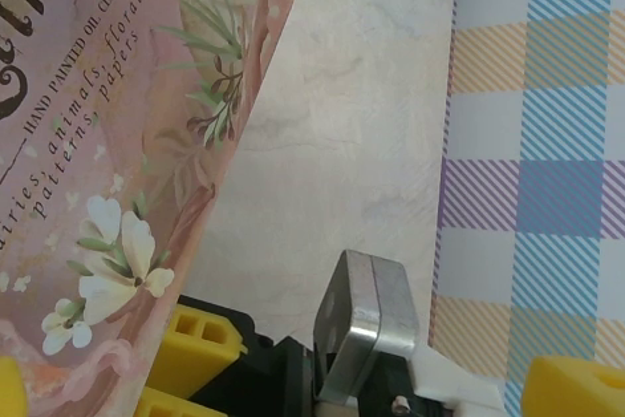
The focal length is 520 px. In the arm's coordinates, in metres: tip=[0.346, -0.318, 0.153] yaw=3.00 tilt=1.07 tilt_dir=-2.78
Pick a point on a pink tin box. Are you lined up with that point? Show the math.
Pink tin box: pixel (24, 67)
Where the gripper would land if it went straight down: (87, 339)
Gap right in the picture ≈ -0.017 m
Gap up in the picture ≈ 0.059 m
Picture right, in the arm's axes = (cos(yaw), sin(yaw)) = (cos(3.00), sin(3.00)) = (-0.990, 0.141)
Picture up, in the arm's axes = (-sin(yaw), cos(yaw)) = (-0.141, -0.990)
Move = gap right × picture right + gap up × picture up = -0.017 × (-0.990, 0.141) + 0.059 × (-0.141, -0.990) = (0.009, -0.061) m
Target = tip + move = (0.346, -0.318) + (0.009, -0.061) = (0.355, -0.379) m
Distance to move = √(0.009² + (-0.061)²) = 0.062 m
Lined up (within 0.02 m)? 0.062 ≥ 0.02, so no
